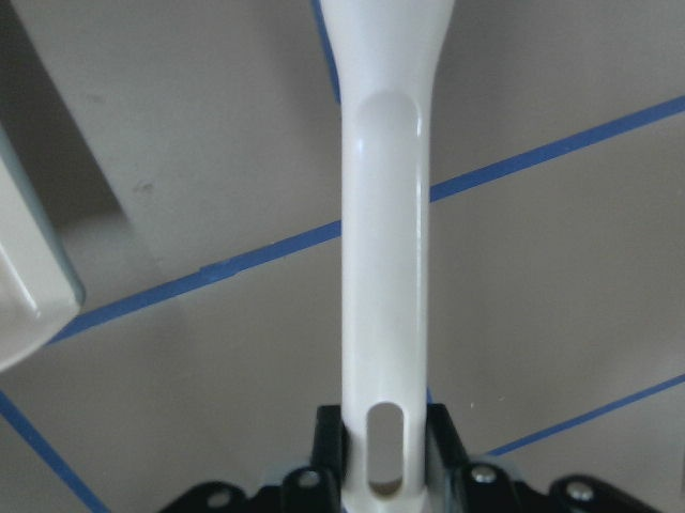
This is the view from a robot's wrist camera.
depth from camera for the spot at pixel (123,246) 25.9 cm, roughly.
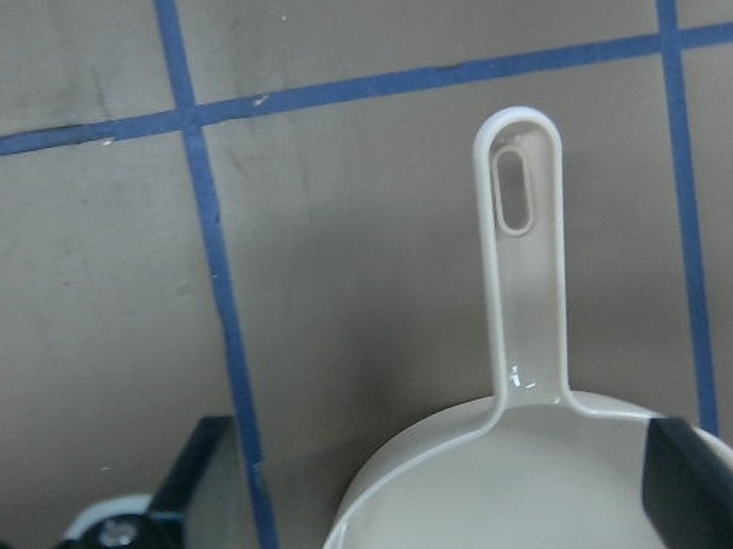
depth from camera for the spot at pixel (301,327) 33.4 cm, roughly.
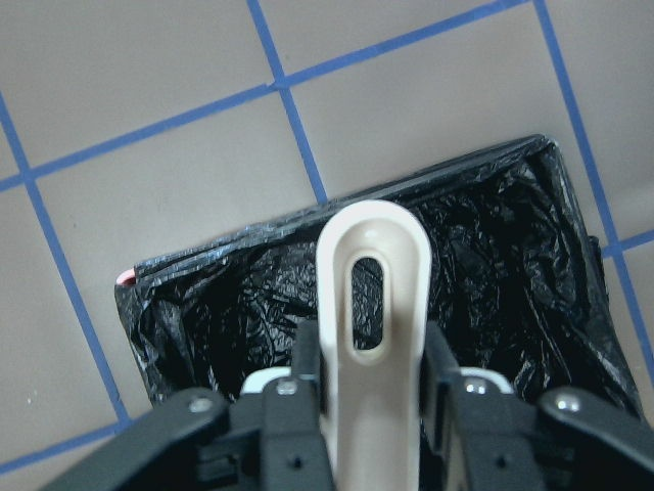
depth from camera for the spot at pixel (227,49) 41.4 cm, roughly.
